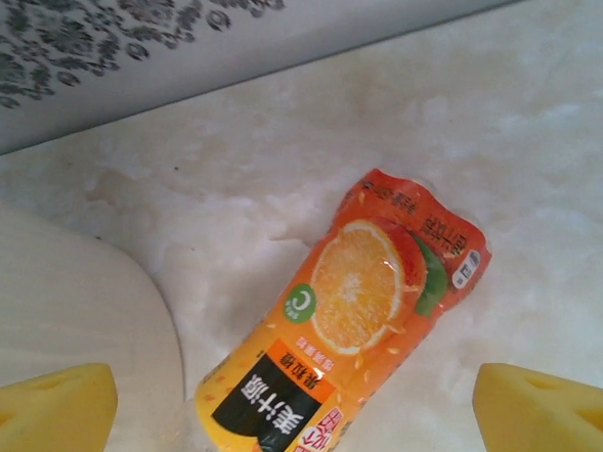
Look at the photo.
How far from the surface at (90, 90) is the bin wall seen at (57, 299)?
188 mm
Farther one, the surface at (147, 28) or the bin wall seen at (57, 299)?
the surface at (147, 28)
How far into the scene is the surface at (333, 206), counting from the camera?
225 mm
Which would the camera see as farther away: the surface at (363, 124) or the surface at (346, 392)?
the surface at (363, 124)
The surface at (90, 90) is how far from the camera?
286 mm
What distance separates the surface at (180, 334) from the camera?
234 mm
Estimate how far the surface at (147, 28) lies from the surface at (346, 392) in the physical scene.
229 mm
